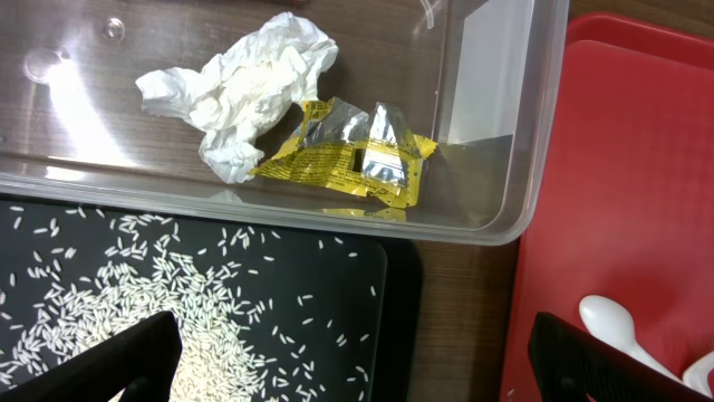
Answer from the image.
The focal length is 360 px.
**Question:** In the wrist cam, what up/down offset separates the end effector's pointing axis from the white tissue at <231, 99> (mm)? No need to be exact.
**Answer:** Up: 36 millimetres

**Question:** I want to know the distance between the gripper fingertips and the red tray at <618, 240>. Measure in mm. No need to be exact.
**Answer:** 275 millimetres

**Question:** How far off are the gripper fingertips from the white spoon at <606, 317> (mm)? No need to be exact.
**Answer:** 264 millimetres

**Question:** Determine whether the white tissue at <231, 99> is positioned to the right of the gripper in the frame. True or false?
**Answer:** False

